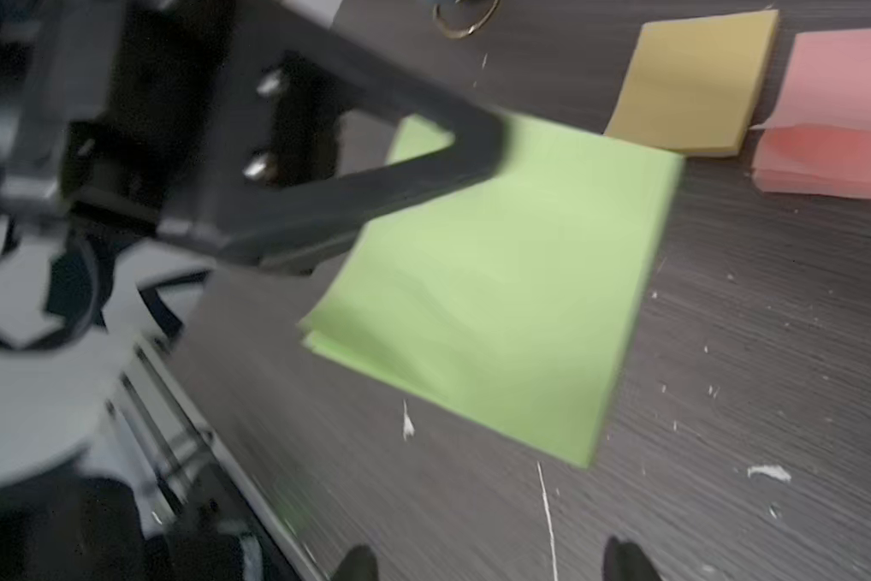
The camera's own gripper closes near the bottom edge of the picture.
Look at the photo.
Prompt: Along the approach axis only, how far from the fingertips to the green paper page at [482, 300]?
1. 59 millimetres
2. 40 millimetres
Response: 1. 59 millimetres

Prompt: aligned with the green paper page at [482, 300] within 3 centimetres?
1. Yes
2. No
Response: 1. Yes

